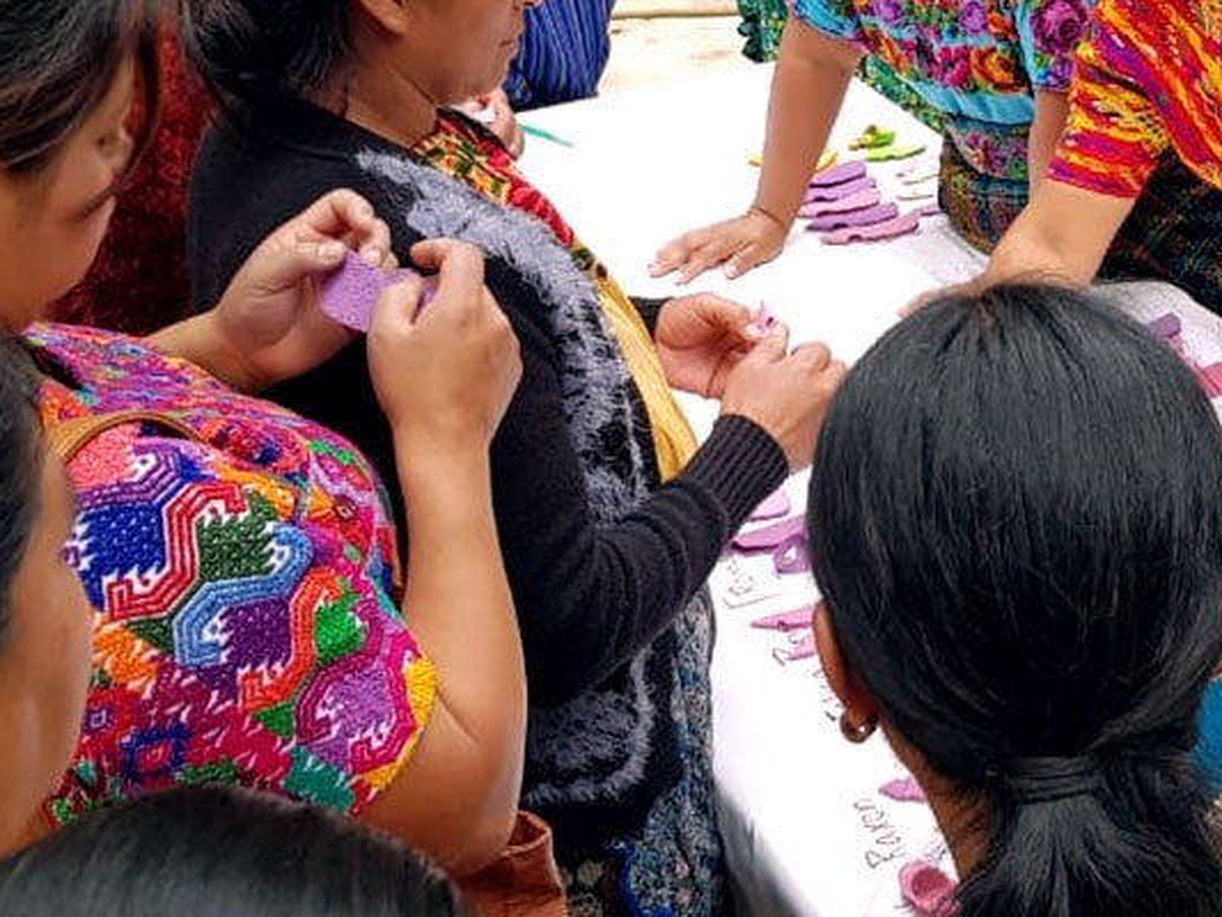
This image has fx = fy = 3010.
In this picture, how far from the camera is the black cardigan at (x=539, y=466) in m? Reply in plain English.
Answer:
The distance between the lens and the black cardigan at (x=539, y=466) is 1.87 m.
